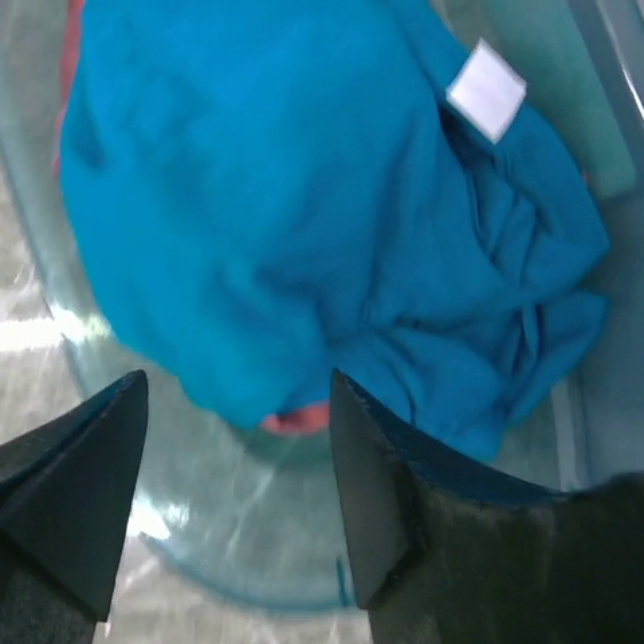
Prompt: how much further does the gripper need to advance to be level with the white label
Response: Approx. 0.103 m.

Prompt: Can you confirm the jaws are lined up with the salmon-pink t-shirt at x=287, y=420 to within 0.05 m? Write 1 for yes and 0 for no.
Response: 0

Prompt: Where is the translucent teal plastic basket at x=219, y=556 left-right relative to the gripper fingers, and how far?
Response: Left: 0.015 m.

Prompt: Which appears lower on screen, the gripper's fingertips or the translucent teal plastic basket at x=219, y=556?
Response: The translucent teal plastic basket at x=219, y=556.

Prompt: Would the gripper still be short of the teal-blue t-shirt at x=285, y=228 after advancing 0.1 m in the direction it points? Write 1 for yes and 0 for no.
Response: 0

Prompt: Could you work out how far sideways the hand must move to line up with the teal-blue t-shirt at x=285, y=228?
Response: Right: 0.015 m.

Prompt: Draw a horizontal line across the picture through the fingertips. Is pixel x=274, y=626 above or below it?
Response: Below.

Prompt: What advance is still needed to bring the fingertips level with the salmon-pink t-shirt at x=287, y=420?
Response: Approx. 0.051 m.

